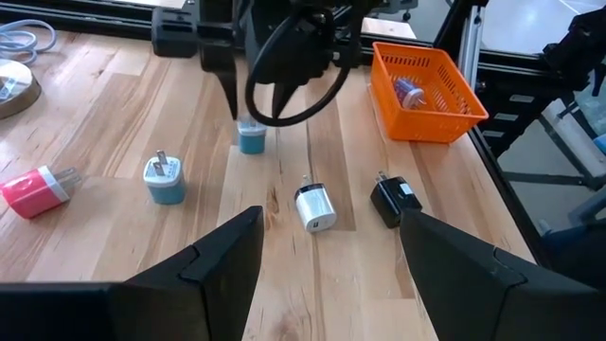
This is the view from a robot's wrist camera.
Q: how far are the fingertips from the prong at 161,152? [mm] Return JSON.
Answer:
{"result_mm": 204}
How far does the hand have to reach forward to get level with the red-white plug? [mm] Return JSON.
Answer:
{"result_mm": 128}
Sideways, where's the orange tray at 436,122 compared to the fingertips? [mm] Return JSON. Positive means right.
Answer:
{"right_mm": 143}
Do we move right or left to line up with the red-white plug? Return JSON.
Answer:
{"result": "left"}
remaining fingertip advance to the orange tray? [mm] Return JSON.
Answer:
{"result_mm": 262}
